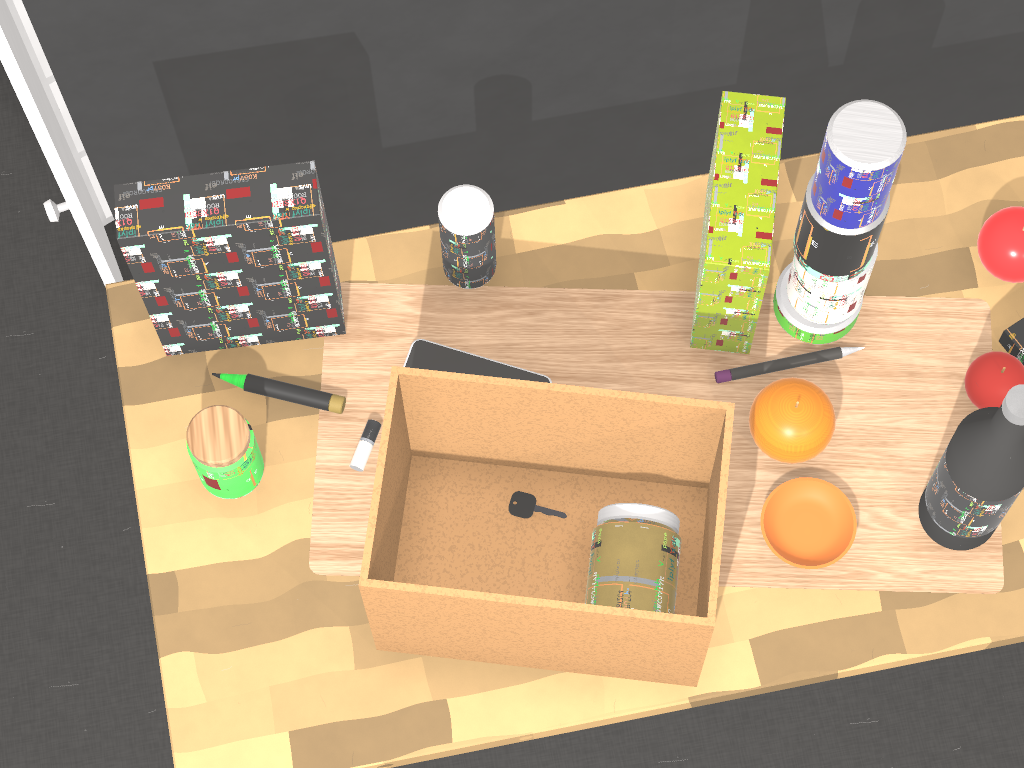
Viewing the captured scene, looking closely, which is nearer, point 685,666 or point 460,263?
point 685,666

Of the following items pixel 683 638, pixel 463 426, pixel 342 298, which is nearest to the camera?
pixel 683 638

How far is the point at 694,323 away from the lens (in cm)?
208.1

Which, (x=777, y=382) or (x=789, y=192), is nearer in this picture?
(x=777, y=382)

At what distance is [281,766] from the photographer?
6.545 feet

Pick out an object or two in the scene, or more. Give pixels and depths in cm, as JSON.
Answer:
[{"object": "can", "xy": [467, 236], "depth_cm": 204.4}, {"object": "battery", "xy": [365, 445], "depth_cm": 209.1}]

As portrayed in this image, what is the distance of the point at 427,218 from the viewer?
2.625 metres

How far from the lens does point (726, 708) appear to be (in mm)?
2885

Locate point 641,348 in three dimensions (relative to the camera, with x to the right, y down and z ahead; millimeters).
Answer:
(127, -35, 2139)

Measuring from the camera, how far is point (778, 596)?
2047mm

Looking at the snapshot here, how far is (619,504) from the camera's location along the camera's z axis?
2.001 meters

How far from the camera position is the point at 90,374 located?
10.062ft

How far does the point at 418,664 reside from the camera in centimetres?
202.8

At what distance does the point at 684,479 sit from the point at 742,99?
0.362 metres

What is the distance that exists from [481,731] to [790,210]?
2.010 feet

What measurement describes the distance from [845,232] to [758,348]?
0.847ft

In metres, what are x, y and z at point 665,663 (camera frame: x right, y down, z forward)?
(0.138, 0.250, 1.948)

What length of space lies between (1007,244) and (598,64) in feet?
1.660
